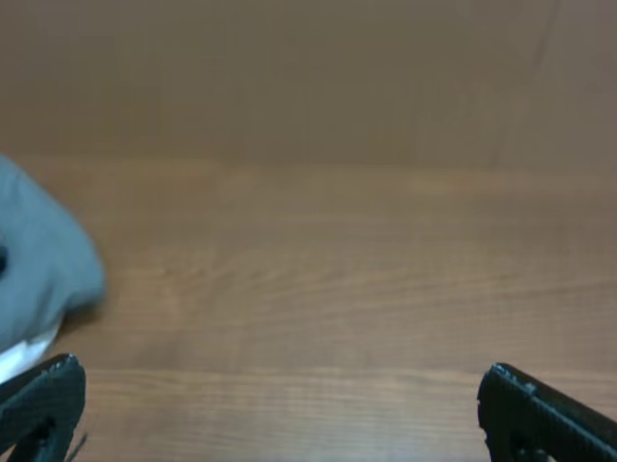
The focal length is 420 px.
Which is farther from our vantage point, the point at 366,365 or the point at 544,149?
the point at 544,149

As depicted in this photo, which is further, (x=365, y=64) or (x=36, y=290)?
(x=365, y=64)

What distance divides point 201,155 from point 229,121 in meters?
0.072

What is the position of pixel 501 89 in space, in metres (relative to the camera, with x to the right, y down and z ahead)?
(0.269, -0.199, 0.595)

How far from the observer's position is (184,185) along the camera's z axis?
558mm

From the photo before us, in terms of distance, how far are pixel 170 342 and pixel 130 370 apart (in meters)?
0.039

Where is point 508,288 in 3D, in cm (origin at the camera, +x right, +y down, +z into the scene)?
(20.8, 6.0, 44.6)

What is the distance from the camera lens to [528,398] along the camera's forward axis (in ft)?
0.264

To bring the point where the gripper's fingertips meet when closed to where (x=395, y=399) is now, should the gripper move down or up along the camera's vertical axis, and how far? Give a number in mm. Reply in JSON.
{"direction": "down", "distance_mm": 97}

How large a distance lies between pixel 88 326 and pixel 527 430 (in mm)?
363

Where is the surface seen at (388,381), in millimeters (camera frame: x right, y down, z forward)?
(64, 122, 340)

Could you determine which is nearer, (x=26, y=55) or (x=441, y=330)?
(x=441, y=330)

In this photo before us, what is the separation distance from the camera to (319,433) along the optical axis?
29.9 centimetres

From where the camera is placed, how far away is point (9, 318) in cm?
29.0

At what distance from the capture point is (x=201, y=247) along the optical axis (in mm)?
456

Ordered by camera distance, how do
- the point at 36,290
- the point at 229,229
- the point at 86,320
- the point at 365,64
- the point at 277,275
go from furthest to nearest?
1. the point at 365,64
2. the point at 229,229
3. the point at 277,275
4. the point at 86,320
5. the point at 36,290

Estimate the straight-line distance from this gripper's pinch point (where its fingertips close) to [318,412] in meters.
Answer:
0.240

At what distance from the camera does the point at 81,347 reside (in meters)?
0.336

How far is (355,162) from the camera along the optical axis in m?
0.650

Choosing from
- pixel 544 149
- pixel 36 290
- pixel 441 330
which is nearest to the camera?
pixel 36 290

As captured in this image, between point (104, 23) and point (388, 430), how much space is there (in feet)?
1.798

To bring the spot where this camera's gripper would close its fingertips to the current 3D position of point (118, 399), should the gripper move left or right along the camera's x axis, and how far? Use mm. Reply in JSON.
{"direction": "left", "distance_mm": 135}

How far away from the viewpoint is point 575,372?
0.365 meters

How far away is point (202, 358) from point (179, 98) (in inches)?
14.97

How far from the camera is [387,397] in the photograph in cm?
32.8

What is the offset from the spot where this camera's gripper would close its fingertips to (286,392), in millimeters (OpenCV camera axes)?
(-12, 91, 228)

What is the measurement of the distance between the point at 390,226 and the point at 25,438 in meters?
0.471
